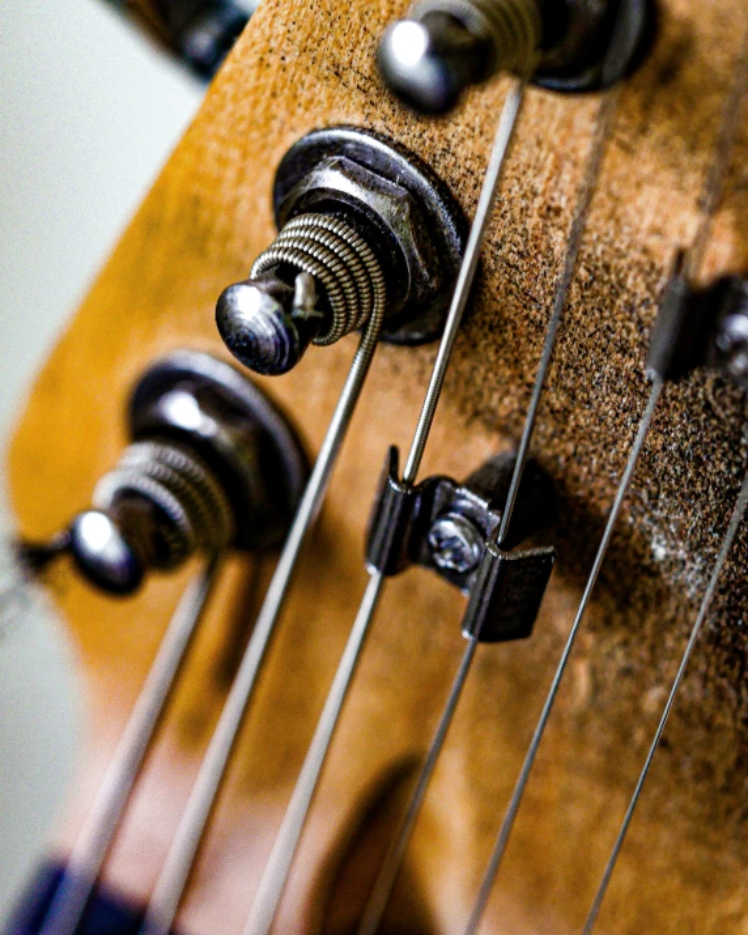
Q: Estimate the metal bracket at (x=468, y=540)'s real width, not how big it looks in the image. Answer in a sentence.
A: A gripper closing on the metal bracket at (x=468, y=540) needs an opening of about 0.013 m.
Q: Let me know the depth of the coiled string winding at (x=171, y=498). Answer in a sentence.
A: From the viewpoint of this photo, the coiled string winding at (x=171, y=498) is 0.131 m away.
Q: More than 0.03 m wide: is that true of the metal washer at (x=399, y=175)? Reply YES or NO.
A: NO
